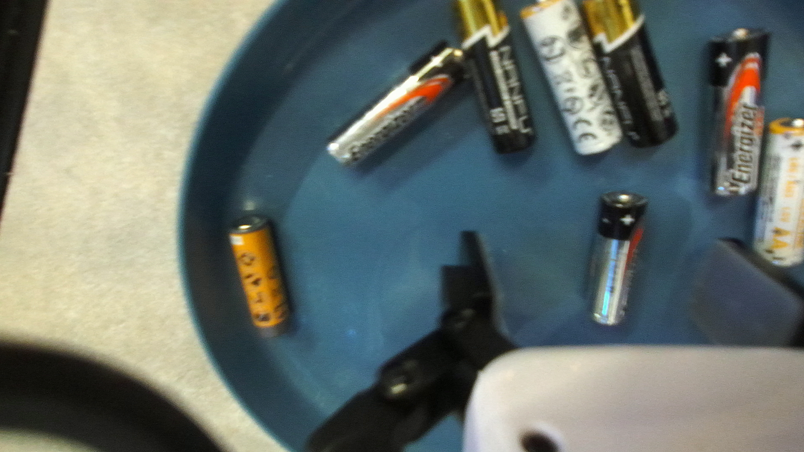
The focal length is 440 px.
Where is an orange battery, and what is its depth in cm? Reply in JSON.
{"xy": [258, 273], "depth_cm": 16.5}
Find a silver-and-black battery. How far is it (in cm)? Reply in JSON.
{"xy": [617, 259], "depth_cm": 15.7}
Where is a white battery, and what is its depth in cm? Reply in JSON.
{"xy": [574, 80], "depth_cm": 12.9}
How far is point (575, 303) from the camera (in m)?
0.179
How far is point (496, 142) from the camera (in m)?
0.141
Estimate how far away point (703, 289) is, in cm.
14.8
